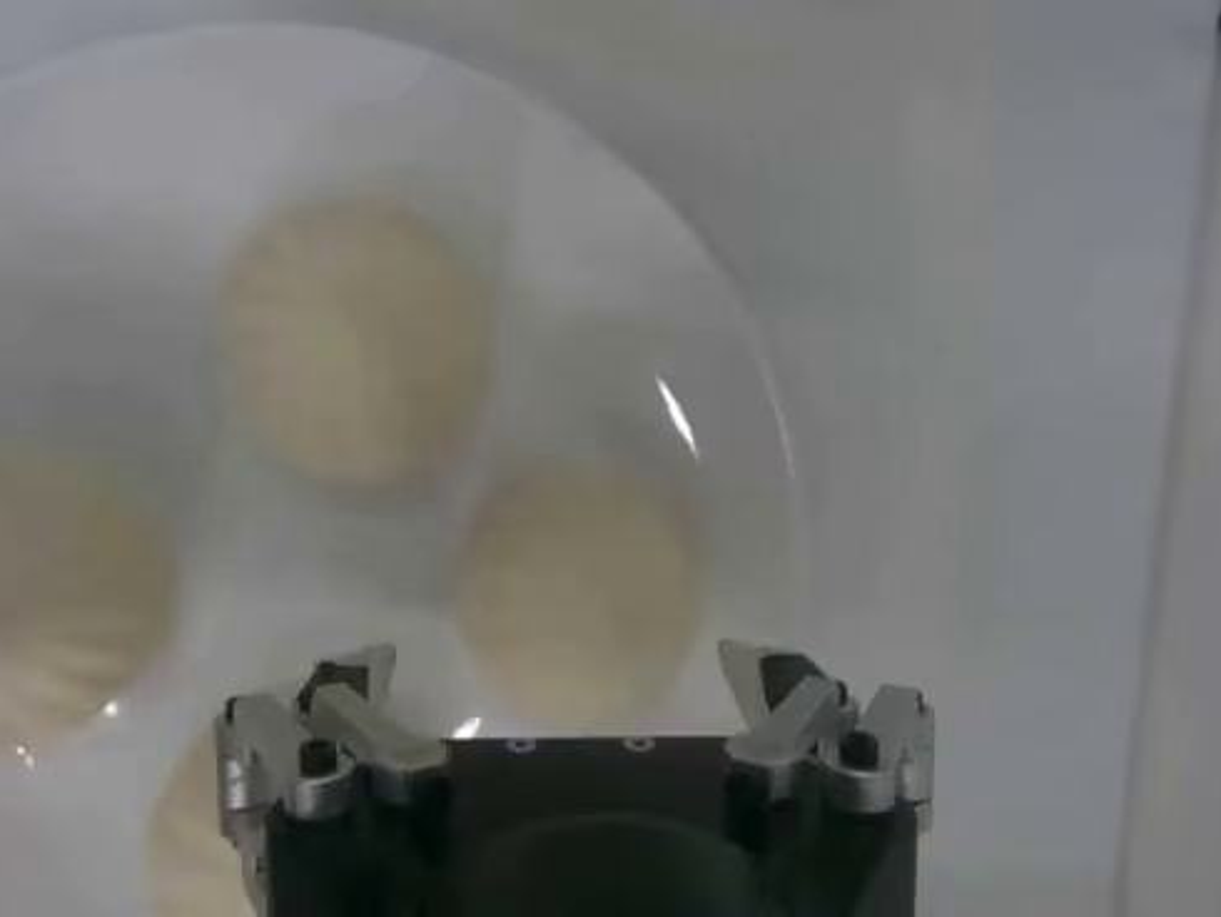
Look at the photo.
100 millimetres wide hole, the baozi pass or not
yes
